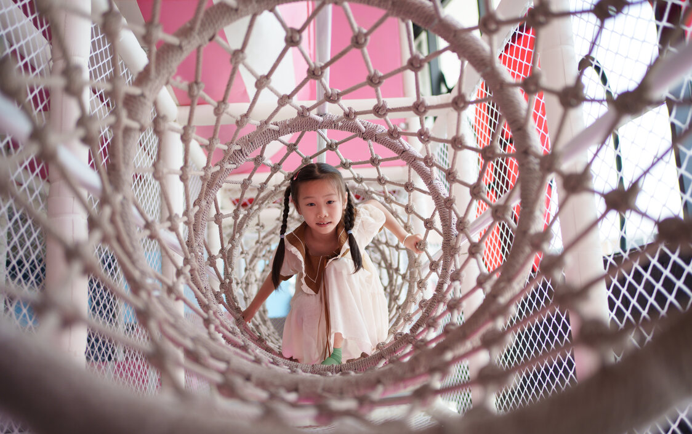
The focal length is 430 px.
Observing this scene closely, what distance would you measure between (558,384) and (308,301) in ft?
2.23

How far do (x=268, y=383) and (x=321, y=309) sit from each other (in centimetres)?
69

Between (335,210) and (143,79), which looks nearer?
(143,79)

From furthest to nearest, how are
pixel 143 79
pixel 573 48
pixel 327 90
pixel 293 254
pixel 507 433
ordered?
pixel 293 254 > pixel 327 90 > pixel 573 48 > pixel 143 79 > pixel 507 433

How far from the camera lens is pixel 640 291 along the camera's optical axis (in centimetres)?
73

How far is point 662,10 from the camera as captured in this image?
0.61m

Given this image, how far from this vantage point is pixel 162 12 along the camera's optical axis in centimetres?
129

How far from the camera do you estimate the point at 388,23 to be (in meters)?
1.84

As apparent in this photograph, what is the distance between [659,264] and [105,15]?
0.82m

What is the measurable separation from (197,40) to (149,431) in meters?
0.49

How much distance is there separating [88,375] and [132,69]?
812 mm

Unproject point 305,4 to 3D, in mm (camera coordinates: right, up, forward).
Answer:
(-151, 798, 1604)

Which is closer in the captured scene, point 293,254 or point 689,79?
point 689,79

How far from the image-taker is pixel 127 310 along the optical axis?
1.02 m

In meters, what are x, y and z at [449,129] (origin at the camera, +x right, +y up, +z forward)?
(0.31, 0.26, 1.28)

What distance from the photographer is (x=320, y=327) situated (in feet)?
4.02

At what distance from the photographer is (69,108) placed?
646 millimetres

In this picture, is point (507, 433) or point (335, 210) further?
point (335, 210)

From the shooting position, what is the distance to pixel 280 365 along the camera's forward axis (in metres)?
0.90

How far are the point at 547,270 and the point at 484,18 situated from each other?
0.33 m

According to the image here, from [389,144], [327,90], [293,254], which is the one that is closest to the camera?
[327,90]

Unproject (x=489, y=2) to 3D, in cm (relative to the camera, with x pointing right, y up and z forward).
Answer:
(18, 27, 55)

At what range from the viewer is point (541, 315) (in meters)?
0.53
